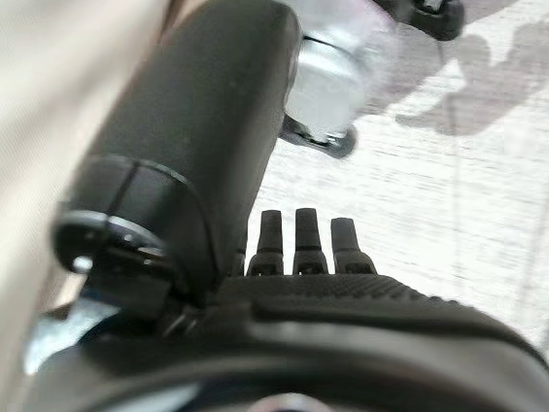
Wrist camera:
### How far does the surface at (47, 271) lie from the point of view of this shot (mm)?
approximately 394 mm

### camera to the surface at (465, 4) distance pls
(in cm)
approximately 55.7 cm

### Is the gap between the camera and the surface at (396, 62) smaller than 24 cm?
no

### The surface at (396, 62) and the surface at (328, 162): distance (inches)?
approximately 9.2 in

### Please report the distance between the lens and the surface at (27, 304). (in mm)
approximately 390 mm

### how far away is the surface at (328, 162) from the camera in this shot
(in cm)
approximately 61.7 cm

